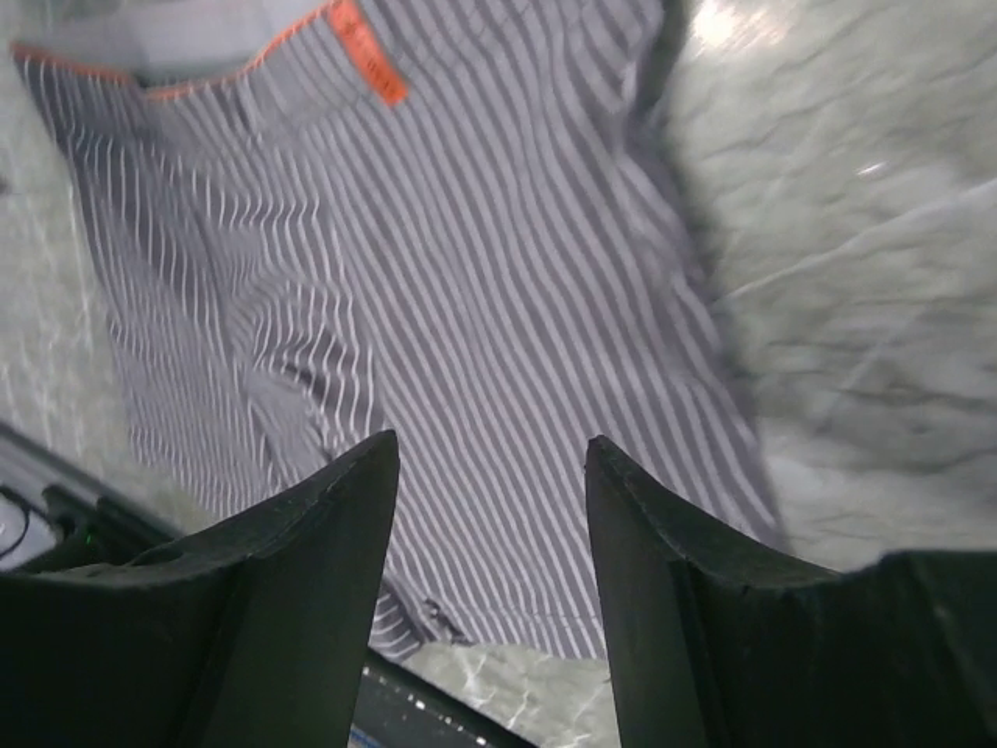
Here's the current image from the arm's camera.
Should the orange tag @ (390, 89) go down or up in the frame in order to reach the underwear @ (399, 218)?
down
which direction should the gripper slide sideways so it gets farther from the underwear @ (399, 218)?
right
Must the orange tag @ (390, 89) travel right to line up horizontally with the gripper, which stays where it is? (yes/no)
yes
